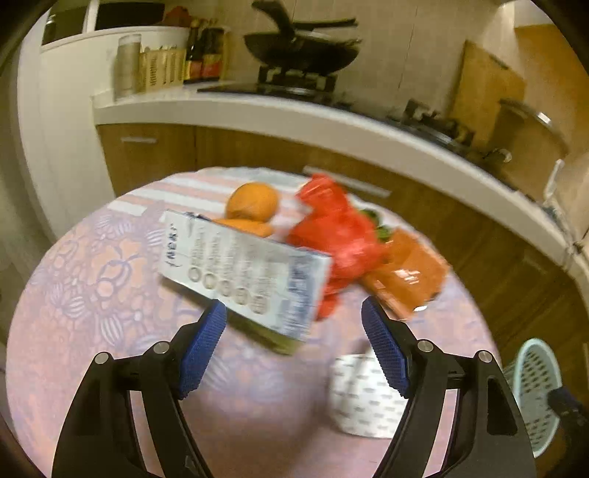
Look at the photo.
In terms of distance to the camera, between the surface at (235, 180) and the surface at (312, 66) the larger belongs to the surface at (312, 66).
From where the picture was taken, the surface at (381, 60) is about 57 cm away.
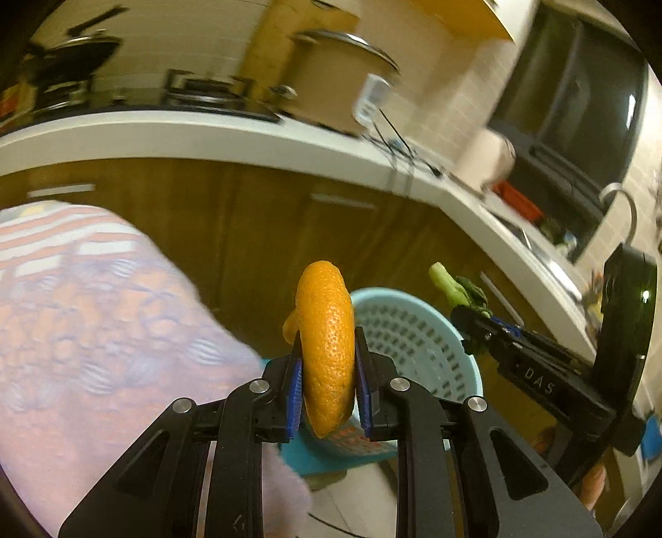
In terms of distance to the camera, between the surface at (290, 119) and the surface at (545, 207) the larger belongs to the surface at (545, 207).
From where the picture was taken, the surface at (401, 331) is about 46 cm away.
